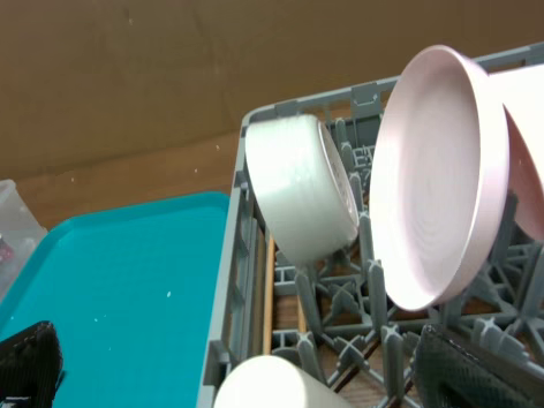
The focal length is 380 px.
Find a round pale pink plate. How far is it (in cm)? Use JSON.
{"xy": [440, 161], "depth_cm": 27.5}
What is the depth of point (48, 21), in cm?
57.3
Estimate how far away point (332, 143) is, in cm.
28.9
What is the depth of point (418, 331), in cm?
29.7
